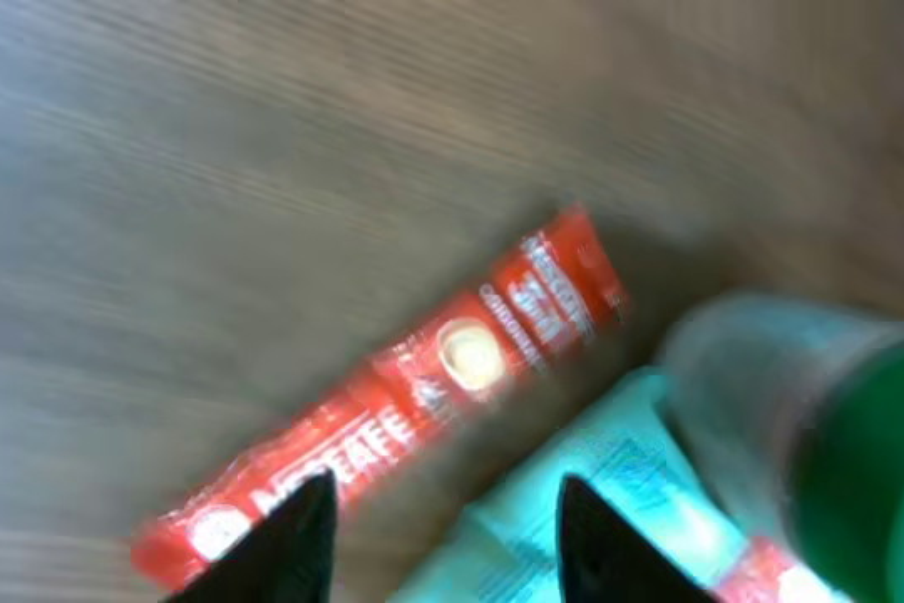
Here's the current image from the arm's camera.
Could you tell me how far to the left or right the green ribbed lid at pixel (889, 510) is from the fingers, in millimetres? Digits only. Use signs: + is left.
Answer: -88
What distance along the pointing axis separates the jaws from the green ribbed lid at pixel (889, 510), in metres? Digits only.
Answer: 0.008
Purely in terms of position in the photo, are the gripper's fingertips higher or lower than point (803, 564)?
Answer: higher
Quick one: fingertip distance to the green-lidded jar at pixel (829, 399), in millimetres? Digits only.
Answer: 93
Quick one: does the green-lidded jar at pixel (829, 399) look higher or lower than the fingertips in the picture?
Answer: higher
